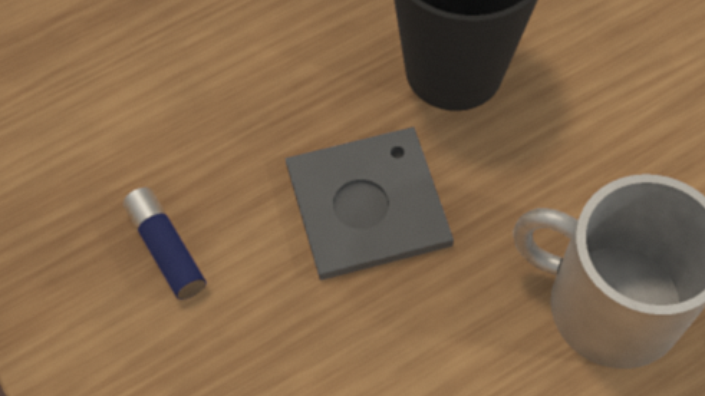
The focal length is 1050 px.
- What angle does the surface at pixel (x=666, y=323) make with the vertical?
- 0°
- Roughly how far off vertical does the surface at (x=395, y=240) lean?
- 90°
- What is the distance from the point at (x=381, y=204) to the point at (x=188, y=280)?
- 12 cm
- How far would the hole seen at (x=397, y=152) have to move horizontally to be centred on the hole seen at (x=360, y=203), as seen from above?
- 4 cm
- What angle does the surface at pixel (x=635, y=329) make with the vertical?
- 0°
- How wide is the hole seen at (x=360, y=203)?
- 3 cm
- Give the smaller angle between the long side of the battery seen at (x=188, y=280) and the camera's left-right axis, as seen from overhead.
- 59°
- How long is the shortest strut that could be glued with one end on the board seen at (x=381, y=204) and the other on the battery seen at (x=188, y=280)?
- 6 cm
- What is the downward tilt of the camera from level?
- 62°
